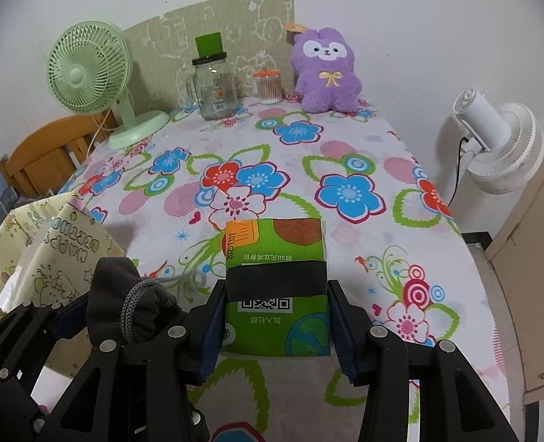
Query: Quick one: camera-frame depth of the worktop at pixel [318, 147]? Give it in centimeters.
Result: 33.8 centimeters
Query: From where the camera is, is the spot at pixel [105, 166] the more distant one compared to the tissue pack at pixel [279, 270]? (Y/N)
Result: Y
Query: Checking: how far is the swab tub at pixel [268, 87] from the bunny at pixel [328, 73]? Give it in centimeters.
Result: 13.6 centimeters
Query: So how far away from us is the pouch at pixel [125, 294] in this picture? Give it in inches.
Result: 4.2 inches
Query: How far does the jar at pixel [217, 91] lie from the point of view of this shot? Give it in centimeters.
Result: 41.4 centimeters
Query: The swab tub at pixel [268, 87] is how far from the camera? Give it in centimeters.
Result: 46.3 centimeters
